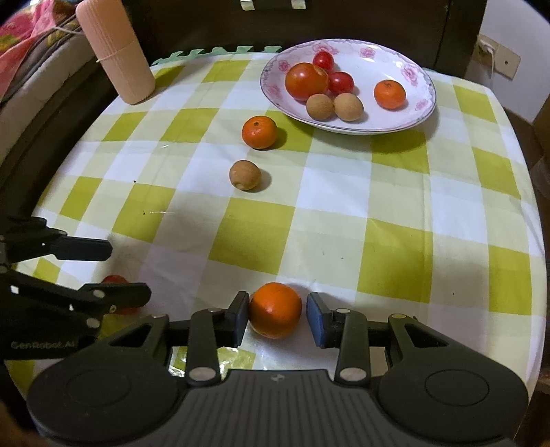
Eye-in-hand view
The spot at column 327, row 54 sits 9.4 in from the camera.
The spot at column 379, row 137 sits 8.7 in from the camera.
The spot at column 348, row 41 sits 9.7 in from the camera.
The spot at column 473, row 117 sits 8.5 in from the camera.
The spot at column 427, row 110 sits 7.3 in from the camera.
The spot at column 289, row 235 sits 7.6 in from the camera.
